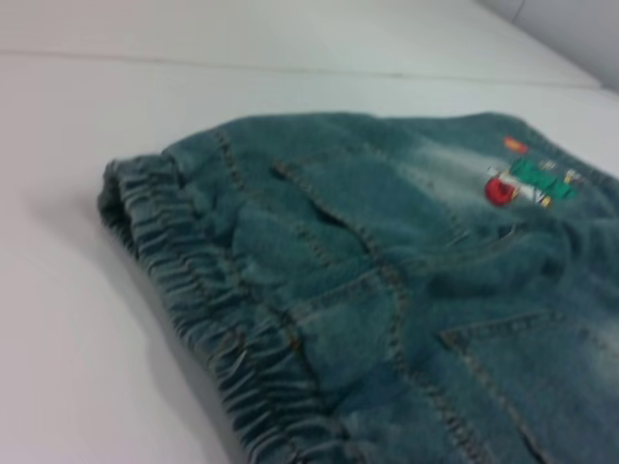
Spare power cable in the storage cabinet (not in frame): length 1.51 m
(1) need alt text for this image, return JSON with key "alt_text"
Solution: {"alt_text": "Denim garment with an elastic waistband and colorful embroidery lying on a white surface"}
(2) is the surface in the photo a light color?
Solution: Yes, it's white.
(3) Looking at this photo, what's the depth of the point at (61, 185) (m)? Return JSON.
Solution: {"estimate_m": 0.338}
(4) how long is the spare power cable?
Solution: 1.51 m
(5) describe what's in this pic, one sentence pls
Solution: A blue denim garment with a gathered elastic waistband, stitched seams and a small colorful embroidered design lies on a white surface.
